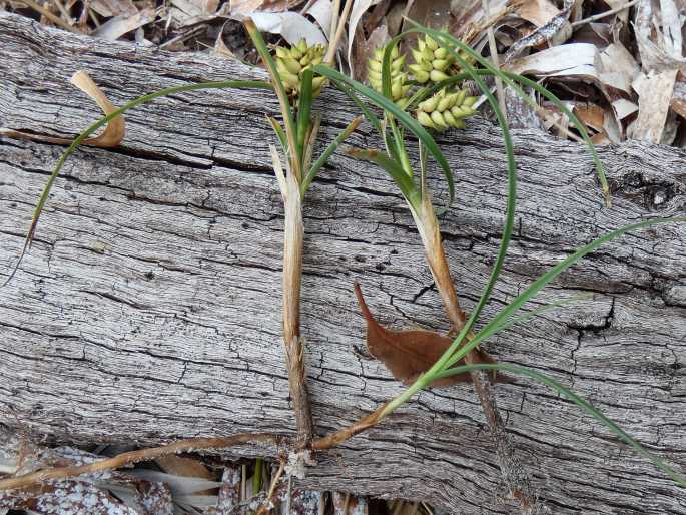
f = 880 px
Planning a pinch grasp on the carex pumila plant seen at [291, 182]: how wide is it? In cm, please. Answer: roughly 11.5 cm
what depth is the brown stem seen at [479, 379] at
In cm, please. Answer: It's 31.2 cm away.
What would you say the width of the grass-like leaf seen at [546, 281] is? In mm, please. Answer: 3 mm wide.
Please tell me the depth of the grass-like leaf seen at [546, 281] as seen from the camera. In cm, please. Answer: I'd estimate 28.0 cm.
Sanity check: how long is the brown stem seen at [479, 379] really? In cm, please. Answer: 11.7 cm.
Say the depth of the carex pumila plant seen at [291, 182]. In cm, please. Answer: It's about 31.1 cm away.
